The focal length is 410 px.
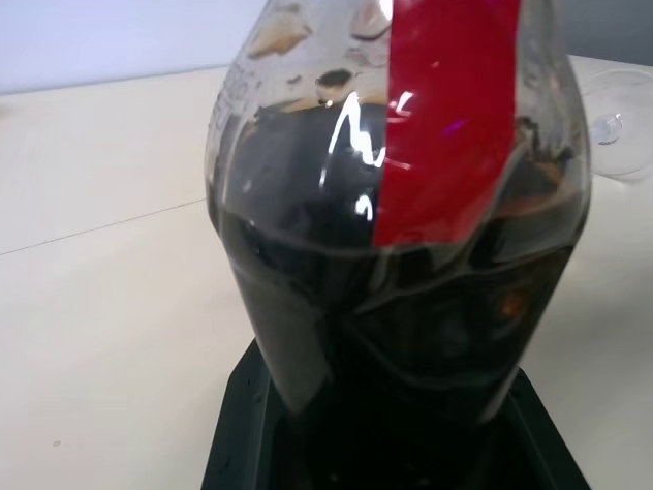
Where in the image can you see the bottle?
(398, 236)

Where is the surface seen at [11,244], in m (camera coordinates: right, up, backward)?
(-0.183, 0.000, -0.234)

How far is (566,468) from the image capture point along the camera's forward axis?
0.06 m

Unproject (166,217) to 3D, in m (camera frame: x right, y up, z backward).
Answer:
(-0.099, 0.017, -0.254)

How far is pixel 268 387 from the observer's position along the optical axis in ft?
0.21

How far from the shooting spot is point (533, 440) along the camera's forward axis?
0.06 m

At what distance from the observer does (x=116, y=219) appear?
0.26 meters

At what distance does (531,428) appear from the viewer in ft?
0.21

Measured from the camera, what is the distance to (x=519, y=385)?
0.244ft

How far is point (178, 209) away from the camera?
10.32 inches

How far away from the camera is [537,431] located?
0.06 m

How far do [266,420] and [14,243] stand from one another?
0.25 metres
